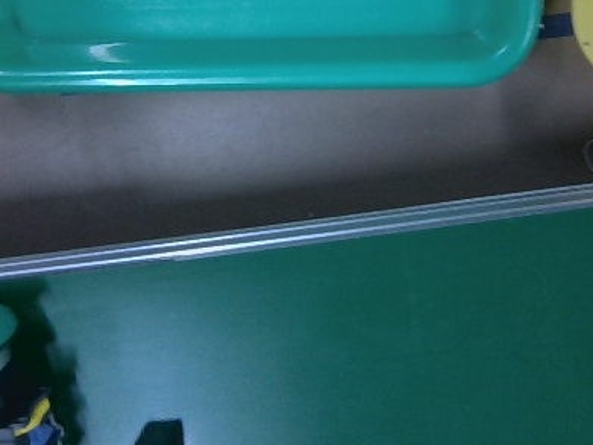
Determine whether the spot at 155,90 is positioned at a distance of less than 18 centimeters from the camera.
No
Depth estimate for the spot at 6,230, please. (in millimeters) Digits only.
356
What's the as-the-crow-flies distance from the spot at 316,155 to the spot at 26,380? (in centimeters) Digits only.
15.2
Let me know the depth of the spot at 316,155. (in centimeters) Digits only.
32.6
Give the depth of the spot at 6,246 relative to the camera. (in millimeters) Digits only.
359
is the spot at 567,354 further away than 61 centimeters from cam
No
